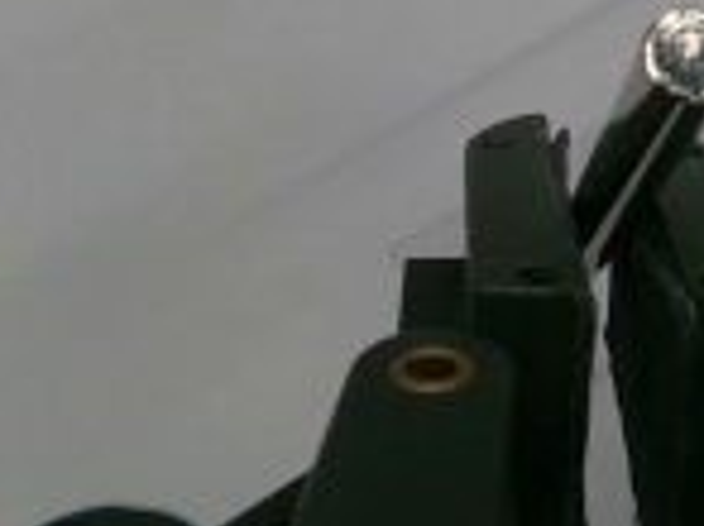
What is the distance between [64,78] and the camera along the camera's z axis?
0.736ft

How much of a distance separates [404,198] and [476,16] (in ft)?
0.148

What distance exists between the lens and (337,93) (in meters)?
0.214

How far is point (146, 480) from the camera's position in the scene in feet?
0.621

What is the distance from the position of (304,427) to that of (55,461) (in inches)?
1.72

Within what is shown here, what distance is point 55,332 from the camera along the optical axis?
0.202 m

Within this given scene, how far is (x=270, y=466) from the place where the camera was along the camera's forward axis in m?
0.187

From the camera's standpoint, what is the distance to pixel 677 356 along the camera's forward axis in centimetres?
8.0

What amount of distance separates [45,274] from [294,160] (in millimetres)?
52

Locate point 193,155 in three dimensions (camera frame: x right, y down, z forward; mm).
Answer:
(-31, -22, 213)

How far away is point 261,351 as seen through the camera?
0.640ft

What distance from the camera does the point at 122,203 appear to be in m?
0.211

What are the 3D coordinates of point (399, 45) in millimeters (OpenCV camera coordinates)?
(10, -46, 216)

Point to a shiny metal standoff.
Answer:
(672, 117)

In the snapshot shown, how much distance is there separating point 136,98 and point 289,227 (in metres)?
0.046
